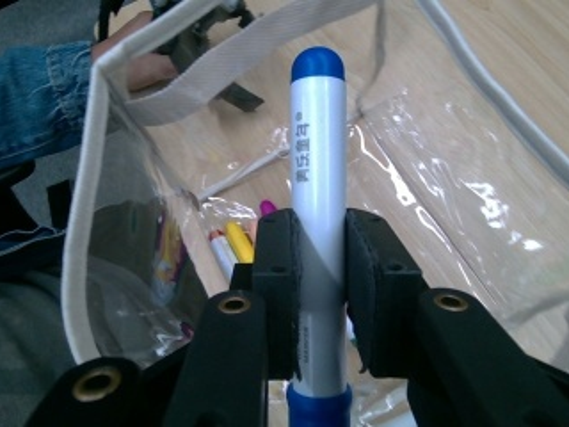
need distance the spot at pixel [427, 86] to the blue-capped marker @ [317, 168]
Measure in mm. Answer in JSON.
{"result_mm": 353}
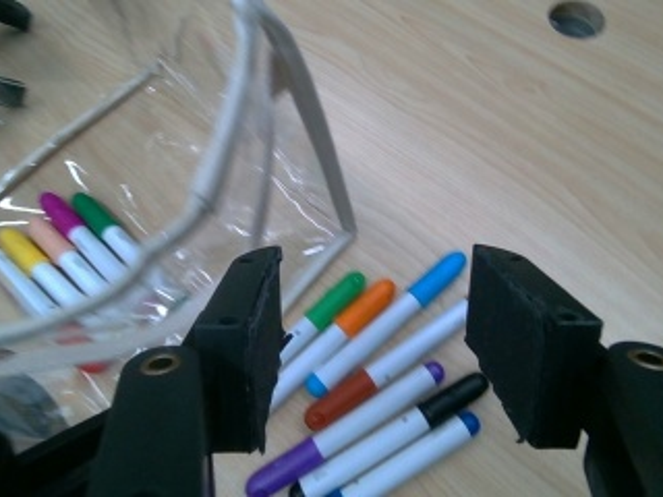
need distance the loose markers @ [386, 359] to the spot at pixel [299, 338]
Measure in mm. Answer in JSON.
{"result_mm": 56}
